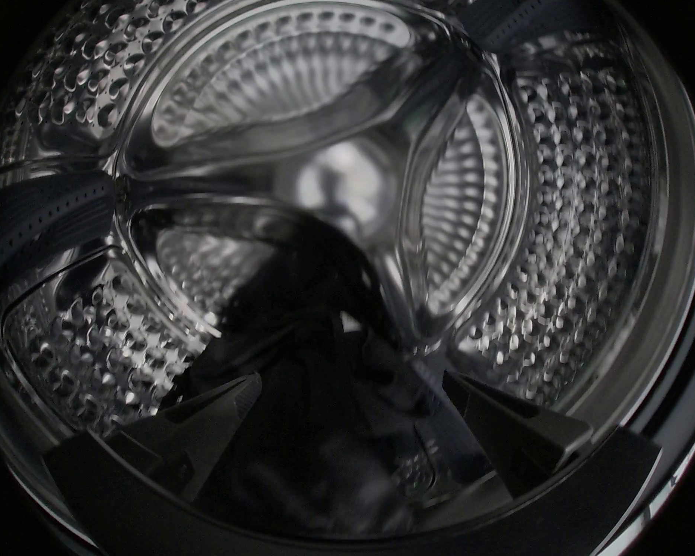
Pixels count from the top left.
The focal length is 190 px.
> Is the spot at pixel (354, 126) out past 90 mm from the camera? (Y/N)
Y
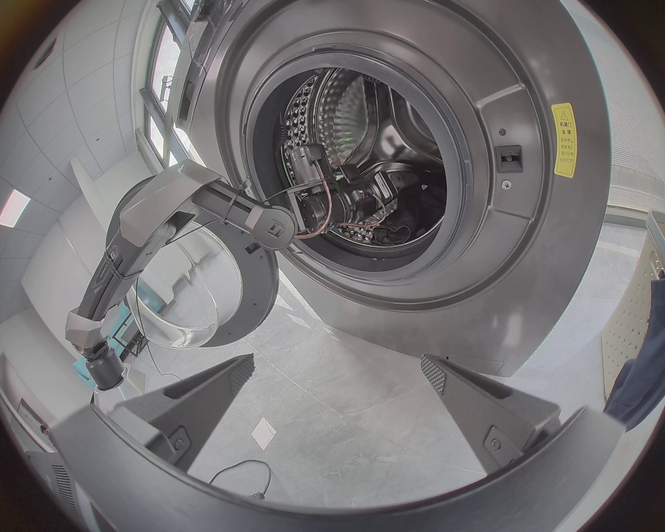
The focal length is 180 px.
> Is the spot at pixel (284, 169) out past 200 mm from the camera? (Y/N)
Y
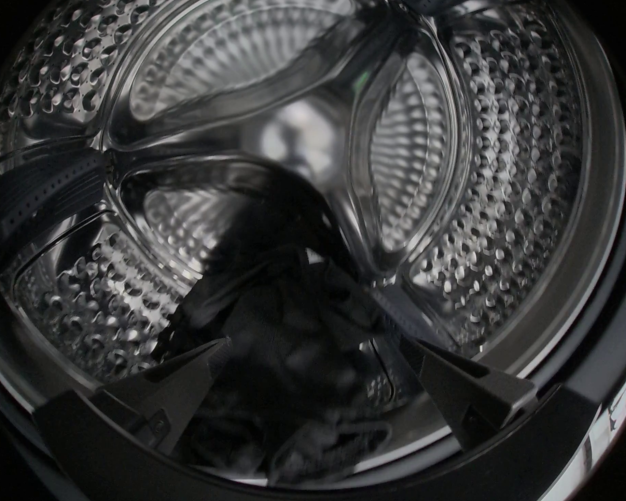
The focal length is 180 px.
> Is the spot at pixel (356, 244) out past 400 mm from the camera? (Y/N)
N
